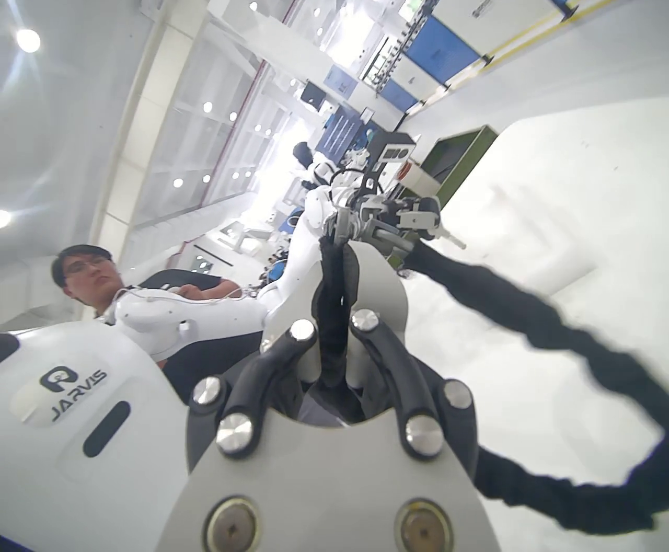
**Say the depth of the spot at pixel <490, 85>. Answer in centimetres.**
About 285.8 centimetres

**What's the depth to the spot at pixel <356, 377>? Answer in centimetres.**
About 8.9 centimetres

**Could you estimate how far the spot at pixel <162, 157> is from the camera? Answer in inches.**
About 173.3 inches

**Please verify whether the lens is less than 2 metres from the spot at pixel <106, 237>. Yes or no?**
No

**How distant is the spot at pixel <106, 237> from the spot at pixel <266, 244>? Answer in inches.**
About 117.3 inches

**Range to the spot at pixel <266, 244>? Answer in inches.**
About 236.8 inches

